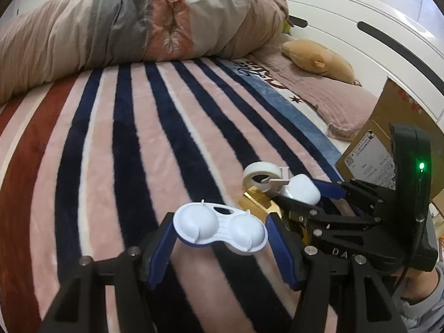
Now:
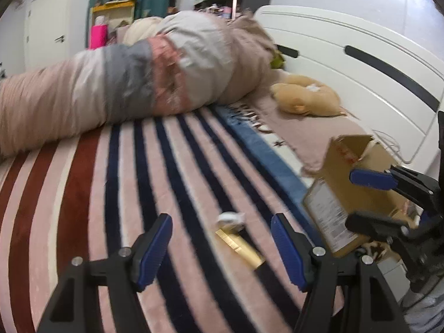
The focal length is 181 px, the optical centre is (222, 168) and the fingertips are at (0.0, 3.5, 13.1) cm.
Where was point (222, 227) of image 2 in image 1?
[250, 190]
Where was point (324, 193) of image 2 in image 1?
[374, 150]
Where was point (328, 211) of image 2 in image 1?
[380, 173]
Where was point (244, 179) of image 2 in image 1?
[267, 128]
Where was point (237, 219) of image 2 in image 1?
[277, 173]
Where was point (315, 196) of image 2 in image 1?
[359, 155]
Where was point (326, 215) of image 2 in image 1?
[376, 178]
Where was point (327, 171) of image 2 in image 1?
[378, 125]
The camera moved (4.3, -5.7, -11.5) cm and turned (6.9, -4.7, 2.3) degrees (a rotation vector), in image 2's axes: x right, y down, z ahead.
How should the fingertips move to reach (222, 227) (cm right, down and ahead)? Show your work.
In image 1: (250, 190)
Lens distortion: small
Without the rotation = (250, 190) rotated by (-6.9, 4.7, -2.3) degrees = (268, 212)
Disparity in x = 268 − 222 = 46 px
Pixels from centre = 268 − 222 = 46 px
Depth = (focal length × move right − pixels from centre × move ahead) / disparity = (181 × 4.3 − 46 × (-11.5)) / 46 = (778.3 − (-529)) / 46 = 1307.3 / 46 = 28.4 cm
Right of the camera ≈ 0.1 cm
Down from the camera ≈ 9.7 cm
Offset = (right, down, depth) − fingertips = (0.1, 9.7, 28.4) − (0.0, 3.5, 13.1) = (0.1, 6.2, 15.3) cm
Would closing now pinch that exact spot? no
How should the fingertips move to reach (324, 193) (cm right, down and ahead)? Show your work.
In image 1: (374, 150)
Lens distortion: too large to triangulate
Estimated depth ≈ 28.3 cm
Right of the camera ≈ 18.3 cm
Down from the camera ≈ 4.5 cm
Offset = (right, down, depth) − fingertips = (18.3, 4.5, 28.3) − (0.0, 3.5, 13.1) = (18.3, 1.0, 15.2) cm
Would closing now pinch that exact spot? no
